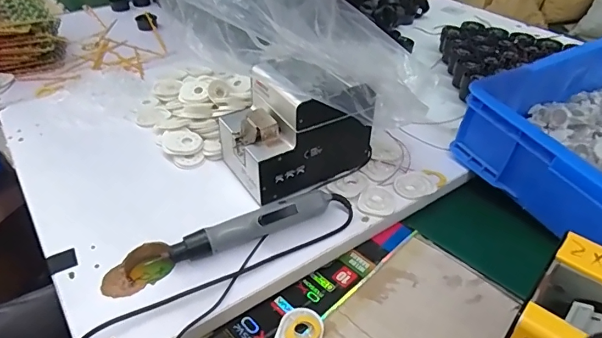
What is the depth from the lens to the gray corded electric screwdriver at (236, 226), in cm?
53.9
